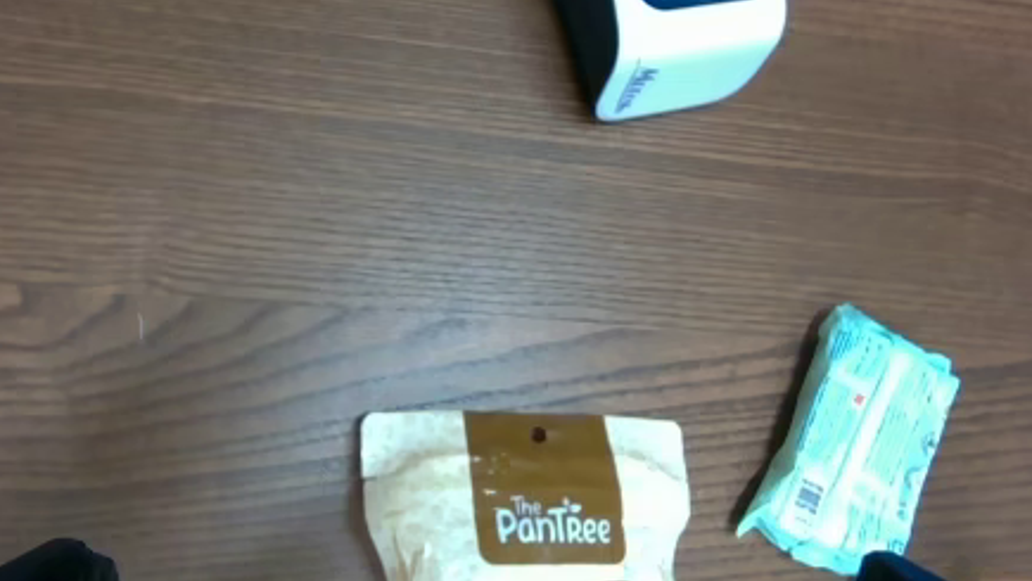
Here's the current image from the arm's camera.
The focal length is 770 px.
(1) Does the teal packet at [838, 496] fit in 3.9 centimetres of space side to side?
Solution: no
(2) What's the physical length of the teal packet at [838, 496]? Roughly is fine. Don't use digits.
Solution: twelve centimetres
